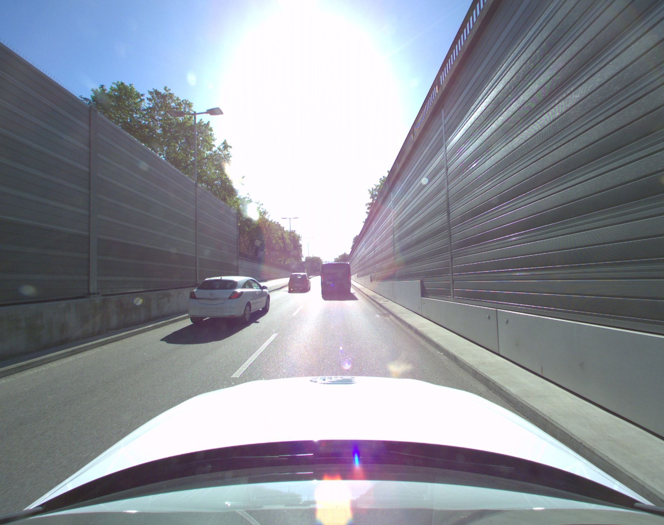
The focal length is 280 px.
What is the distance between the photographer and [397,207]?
1167 centimetres

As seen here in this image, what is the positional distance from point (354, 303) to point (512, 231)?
971 cm

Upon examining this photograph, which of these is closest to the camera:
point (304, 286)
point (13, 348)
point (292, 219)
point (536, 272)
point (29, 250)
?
point (536, 272)

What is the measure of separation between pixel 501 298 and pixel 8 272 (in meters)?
8.36

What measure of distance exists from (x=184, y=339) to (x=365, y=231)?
18194 mm

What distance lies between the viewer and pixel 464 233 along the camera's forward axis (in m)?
5.68

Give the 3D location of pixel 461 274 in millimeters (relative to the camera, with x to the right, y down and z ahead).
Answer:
(2697, 240, 5836)

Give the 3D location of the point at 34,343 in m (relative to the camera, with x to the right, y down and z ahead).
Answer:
(-5.42, 1.46, 4.98)

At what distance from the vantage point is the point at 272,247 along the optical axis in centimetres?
7683

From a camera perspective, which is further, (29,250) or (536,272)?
(29,250)

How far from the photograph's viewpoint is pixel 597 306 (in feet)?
9.32

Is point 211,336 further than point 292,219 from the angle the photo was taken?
No

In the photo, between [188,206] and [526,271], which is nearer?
[526,271]

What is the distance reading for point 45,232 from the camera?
549cm

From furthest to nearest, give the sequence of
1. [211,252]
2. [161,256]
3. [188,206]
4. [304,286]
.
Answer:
[304,286] > [211,252] > [188,206] > [161,256]

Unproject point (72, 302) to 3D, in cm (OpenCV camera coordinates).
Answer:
(-544, 83, 576)

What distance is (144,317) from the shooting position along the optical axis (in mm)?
7939

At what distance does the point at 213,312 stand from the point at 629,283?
24.9 feet

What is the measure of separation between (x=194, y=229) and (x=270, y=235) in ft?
189

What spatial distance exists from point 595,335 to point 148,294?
382 inches

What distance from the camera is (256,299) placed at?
30.6 ft

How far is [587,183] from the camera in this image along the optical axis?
2.92 meters

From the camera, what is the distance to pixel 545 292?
3.54 meters
